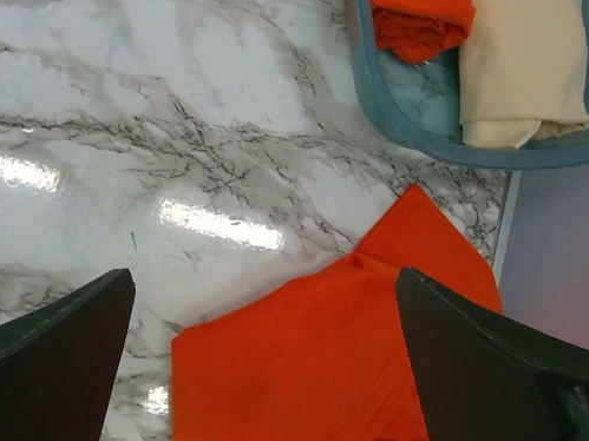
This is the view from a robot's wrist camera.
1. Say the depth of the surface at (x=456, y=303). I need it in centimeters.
11.0 cm
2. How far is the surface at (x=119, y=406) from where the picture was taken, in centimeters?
30.6 cm
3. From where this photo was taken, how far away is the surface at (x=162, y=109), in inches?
12.9 in
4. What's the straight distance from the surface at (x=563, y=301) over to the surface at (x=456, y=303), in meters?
0.330 m
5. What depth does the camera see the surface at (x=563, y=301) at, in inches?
15.0 in
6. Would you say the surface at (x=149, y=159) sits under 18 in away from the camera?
yes
